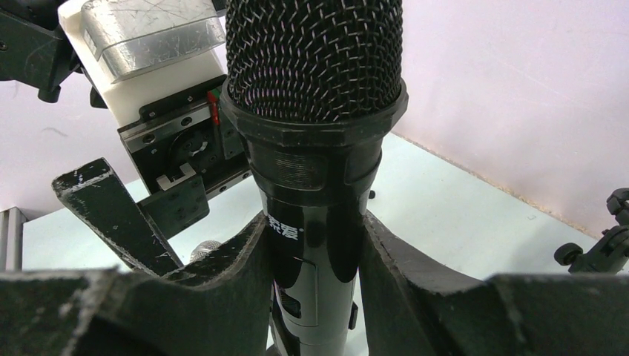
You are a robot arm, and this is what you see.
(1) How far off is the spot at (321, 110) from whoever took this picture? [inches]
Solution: I'd say 2.8 in.
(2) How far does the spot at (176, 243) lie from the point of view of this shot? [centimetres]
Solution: Estimated at 50.0 cm.
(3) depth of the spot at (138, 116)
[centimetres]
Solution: Its depth is about 15.2 cm.
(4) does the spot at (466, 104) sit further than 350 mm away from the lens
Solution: yes
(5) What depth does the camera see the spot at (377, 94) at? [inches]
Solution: Approximately 2.9 in.
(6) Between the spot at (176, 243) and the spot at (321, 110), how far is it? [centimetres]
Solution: Close to 49.7 cm.
